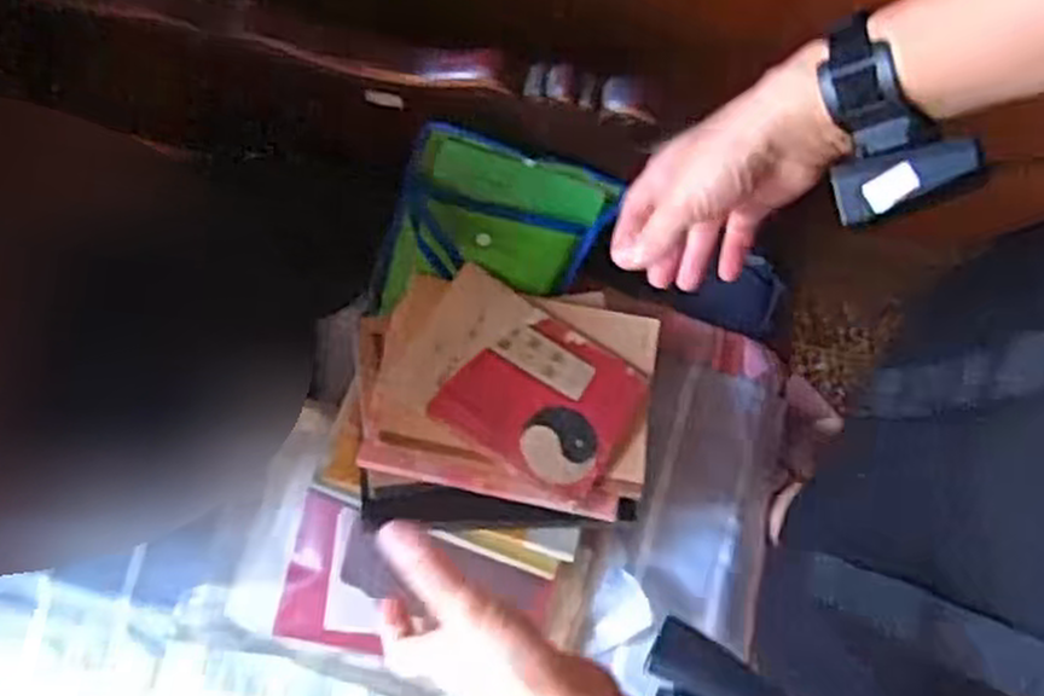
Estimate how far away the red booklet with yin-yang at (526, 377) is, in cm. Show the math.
Opposite edges: (372, 348), (649, 403)
Real size ≈ 22.7 cm
Size in the image = sqrt((649 - 372)^2 + (403 - 348)^2) = 282 px
Focal length ≈ 960 px
Distance = focal length * real size / size in the image = 960 * 22.7 / 282 = 77.3 cm
